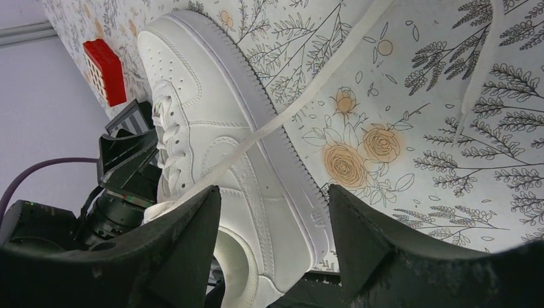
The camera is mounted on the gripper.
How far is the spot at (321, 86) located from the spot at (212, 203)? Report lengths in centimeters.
12.9 centimeters.
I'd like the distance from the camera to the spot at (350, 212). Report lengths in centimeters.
10.8 centimeters.
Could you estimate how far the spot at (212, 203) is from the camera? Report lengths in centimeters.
13.1 centimeters.
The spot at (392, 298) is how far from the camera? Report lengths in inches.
2.7 inches.
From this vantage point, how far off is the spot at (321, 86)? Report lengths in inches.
8.6 inches.
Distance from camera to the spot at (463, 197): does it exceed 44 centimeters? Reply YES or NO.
NO.
